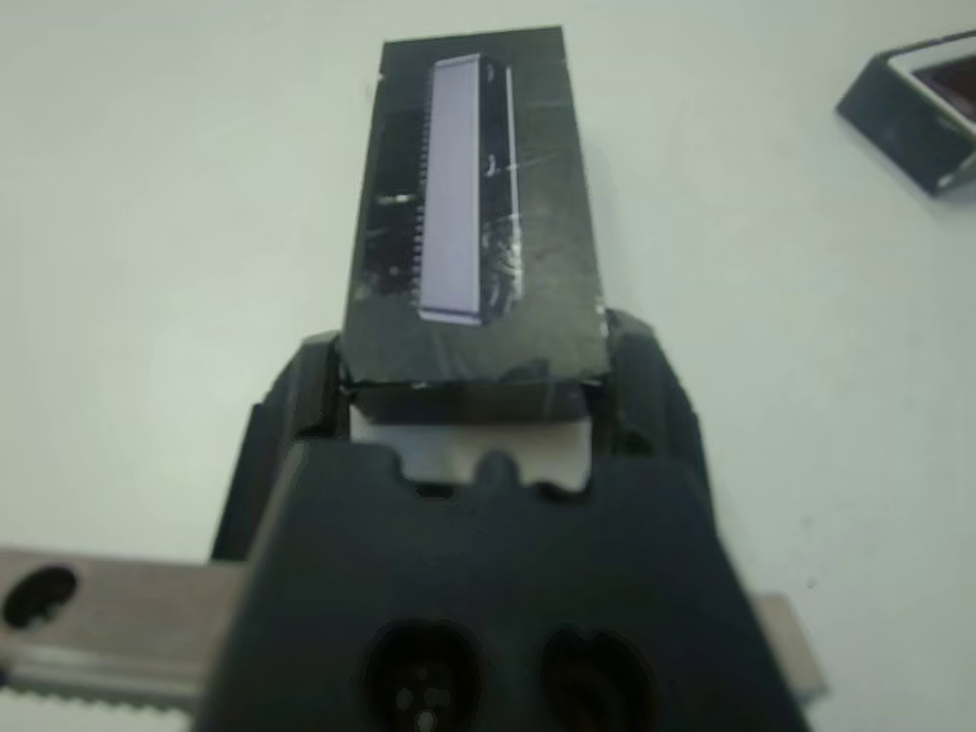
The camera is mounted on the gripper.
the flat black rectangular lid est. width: 52 mm
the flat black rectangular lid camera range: 94 mm
